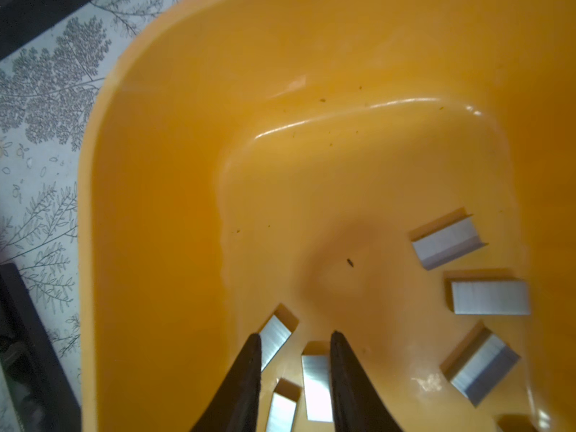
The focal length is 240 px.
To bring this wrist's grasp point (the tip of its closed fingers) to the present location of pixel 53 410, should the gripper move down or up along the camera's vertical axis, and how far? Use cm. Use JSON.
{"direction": "down", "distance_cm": 6.4}

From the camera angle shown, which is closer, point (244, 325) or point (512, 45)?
point (512, 45)

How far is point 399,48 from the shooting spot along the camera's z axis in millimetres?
84

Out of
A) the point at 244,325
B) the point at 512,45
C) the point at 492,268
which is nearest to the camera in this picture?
the point at 512,45

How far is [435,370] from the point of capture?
0.10 meters

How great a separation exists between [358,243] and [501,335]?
0.07 m

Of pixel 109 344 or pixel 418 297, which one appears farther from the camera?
pixel 418 297

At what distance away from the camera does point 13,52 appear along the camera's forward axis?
0.630ft

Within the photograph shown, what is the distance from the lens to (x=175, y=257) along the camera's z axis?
105mm

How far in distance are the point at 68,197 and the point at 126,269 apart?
0.13 m

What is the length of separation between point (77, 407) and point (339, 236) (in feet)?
0.65

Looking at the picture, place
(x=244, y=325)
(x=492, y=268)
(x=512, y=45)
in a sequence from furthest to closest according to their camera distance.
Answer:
(x=244, y=325) > (x=492, y=268) > (x=512, y=45)

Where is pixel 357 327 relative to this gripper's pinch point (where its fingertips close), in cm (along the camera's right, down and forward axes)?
(3.1, 0.1, 1.9)

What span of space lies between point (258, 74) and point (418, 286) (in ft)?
0.35

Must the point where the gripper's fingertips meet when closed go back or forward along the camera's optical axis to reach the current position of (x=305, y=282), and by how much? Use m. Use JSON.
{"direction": "forward", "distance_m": 0.025}

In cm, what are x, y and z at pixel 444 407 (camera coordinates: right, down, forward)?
(6.8, 7.7, 10.4)

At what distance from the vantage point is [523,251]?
96 mm

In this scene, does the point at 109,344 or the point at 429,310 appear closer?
the point at 109,344

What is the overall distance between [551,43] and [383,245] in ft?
0.27

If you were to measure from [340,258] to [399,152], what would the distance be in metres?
0.06

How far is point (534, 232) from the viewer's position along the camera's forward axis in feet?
0.30

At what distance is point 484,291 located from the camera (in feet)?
0.32

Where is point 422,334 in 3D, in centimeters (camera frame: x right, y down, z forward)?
(6.0, 4.9, 10.7)

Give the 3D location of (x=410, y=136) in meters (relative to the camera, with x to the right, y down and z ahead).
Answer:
(0.057, -0.034, 0.109)

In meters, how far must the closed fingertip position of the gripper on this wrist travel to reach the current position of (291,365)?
0.03

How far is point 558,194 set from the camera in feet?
0.27

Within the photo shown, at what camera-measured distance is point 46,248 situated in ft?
0.58
